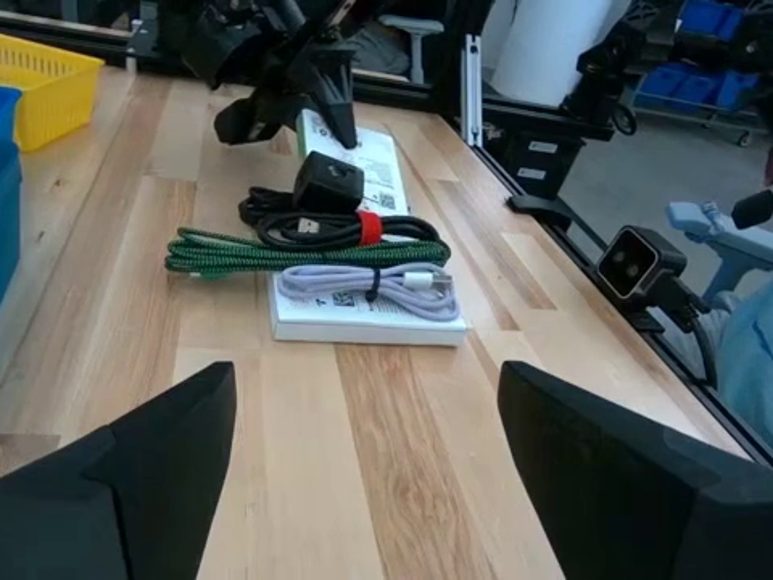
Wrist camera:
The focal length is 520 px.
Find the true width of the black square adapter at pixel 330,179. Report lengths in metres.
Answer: It's about 0.050 m across.
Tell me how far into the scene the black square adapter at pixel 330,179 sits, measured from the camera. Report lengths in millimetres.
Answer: The camera is 380 mm from the black square adapter at pixel 330,179.
